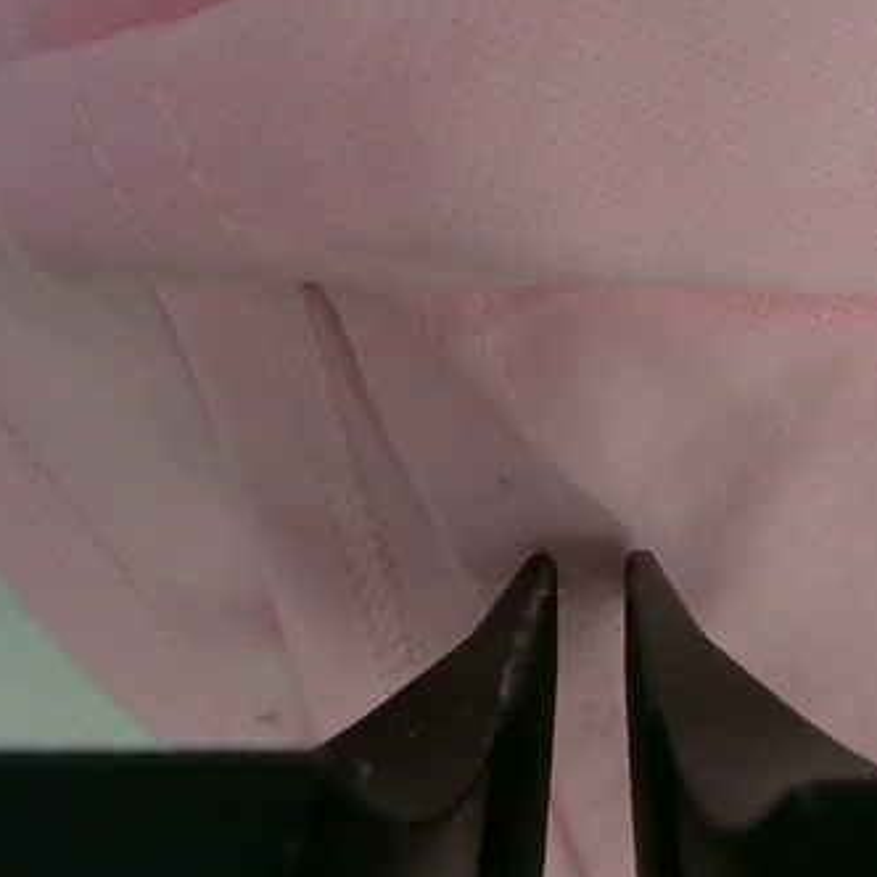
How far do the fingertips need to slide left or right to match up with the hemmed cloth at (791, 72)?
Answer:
2.1 centimetres right.
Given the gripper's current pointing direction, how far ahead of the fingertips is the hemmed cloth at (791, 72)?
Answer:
1.1 centimetres.
